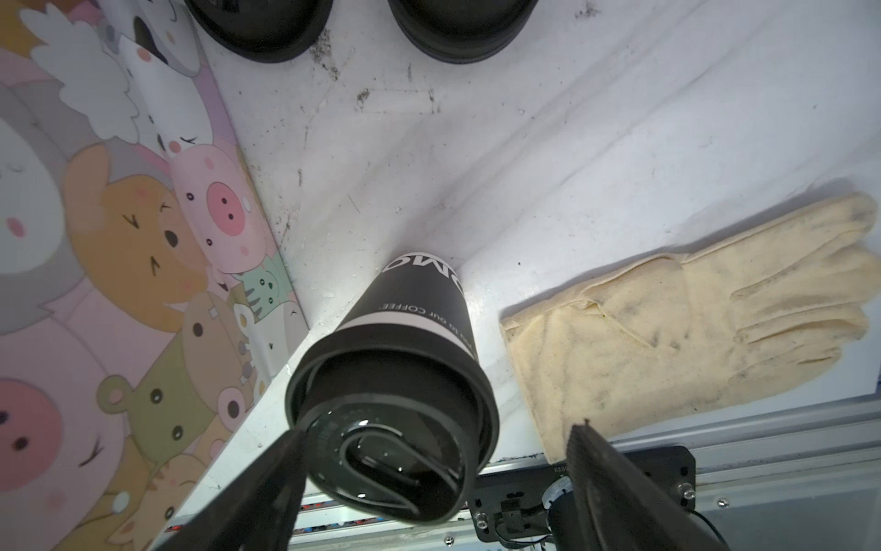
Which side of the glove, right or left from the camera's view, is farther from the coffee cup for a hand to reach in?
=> right
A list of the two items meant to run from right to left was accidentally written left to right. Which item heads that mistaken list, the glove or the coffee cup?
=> the coffee cup
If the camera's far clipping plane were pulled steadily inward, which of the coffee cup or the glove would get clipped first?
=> the glove
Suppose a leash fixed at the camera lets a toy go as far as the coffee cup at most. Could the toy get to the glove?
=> no
